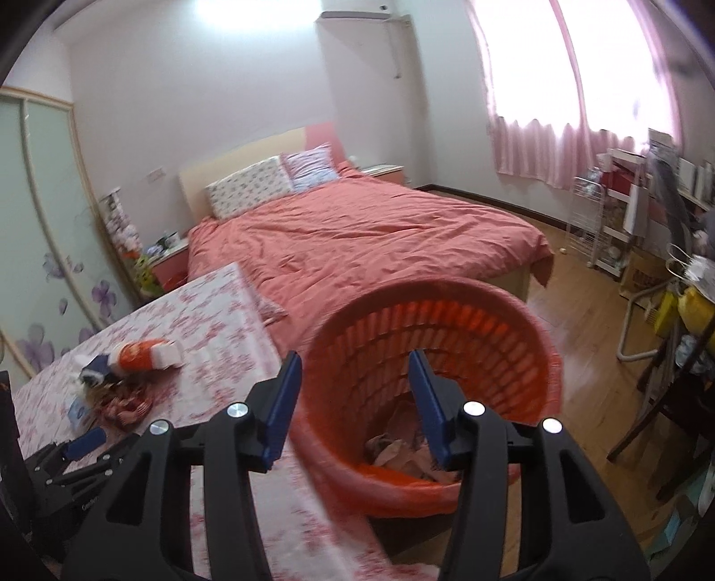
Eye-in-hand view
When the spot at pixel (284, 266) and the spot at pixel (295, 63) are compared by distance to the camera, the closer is the spot at pixel (284, 266).
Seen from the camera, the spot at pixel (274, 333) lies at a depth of 69.1 cm.
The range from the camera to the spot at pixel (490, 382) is 34.6 cm.
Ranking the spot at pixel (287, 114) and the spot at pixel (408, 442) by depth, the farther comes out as the spot at pixel (287, 114).
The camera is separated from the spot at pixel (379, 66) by 218.6 cm.
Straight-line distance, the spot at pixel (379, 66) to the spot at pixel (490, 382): 312.9 cm.
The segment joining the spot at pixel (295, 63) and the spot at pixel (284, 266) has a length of 220.4 cm.
